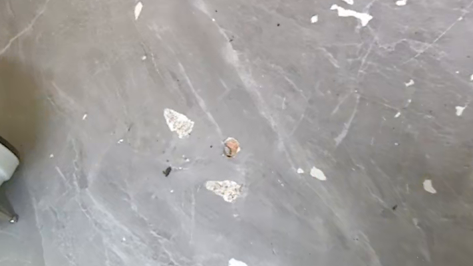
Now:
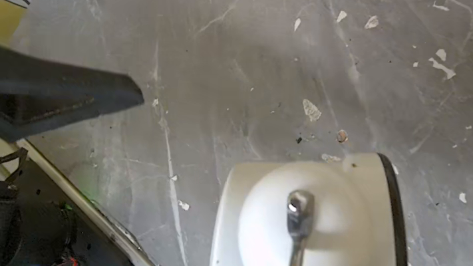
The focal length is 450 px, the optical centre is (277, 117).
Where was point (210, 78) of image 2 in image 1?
[22, 118]
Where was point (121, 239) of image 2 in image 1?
out of view
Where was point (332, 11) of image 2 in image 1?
out of view
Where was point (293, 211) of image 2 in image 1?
moved
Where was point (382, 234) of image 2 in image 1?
moved
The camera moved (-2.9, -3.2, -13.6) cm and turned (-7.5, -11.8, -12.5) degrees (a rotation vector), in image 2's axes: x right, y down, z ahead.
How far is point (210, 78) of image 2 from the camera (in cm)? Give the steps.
Same point in image 1: (22, 118)
Lens distortion: small
Corrected for the turn = (22, 118) rotated by (7.5, 11.8, 12.5) degrees = (141, 20)
Parallax in x = 141 - 210 = -69 px
Pixels from centre = 141 - 277 = -136 px
Depth = (focal length × move right - pixels from centre × move ahead) / parallax = (450 × (-2.9) - (-136) × (-13.6)) / (-69) = (-1305 - 1849.6) / (-69) = -3154.6 / (-69) = 45.7 cm
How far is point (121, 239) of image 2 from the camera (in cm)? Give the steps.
Same point in image 1: out of view, so can't triangulate
Depth ≈ 44.7 cm
